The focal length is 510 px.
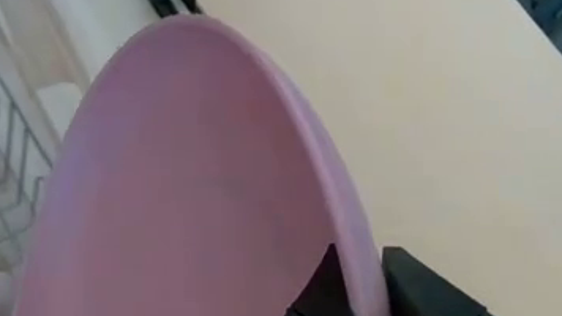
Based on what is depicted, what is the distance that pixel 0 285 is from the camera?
35.6cm

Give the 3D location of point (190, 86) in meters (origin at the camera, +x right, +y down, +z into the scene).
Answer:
(-0.028, -0.023, 0.168)

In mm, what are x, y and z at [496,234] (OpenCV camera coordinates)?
(323, 114, 734)

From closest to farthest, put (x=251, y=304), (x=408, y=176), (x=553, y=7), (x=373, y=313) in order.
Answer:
(x=373, y=313) < (x=251, y=304) < (x=408, y=176) < (x=553, y=7)

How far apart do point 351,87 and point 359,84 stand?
0.059 feet

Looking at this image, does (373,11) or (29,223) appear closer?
(29,223)

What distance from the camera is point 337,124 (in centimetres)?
74.6

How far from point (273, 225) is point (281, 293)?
2.0 centimetres

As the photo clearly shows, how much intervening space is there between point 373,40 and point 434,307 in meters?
0.84

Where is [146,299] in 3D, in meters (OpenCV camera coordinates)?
(-0.050, 0.053, 0.193)

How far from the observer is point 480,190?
0.77 meters

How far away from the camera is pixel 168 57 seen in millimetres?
170

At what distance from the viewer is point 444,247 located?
691 mm

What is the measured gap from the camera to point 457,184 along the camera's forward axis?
0.76 m

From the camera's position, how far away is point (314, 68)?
0.79 m

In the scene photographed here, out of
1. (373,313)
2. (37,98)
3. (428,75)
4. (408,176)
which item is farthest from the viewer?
(428,75)

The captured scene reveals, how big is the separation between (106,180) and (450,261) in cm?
57.6

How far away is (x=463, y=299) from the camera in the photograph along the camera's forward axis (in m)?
0.08

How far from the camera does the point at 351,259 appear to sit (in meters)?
0.08

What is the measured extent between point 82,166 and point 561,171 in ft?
2.85

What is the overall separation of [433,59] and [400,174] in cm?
28.2

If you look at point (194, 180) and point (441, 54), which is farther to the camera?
point (441, 54)

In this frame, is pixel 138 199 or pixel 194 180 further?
pixel 138 199
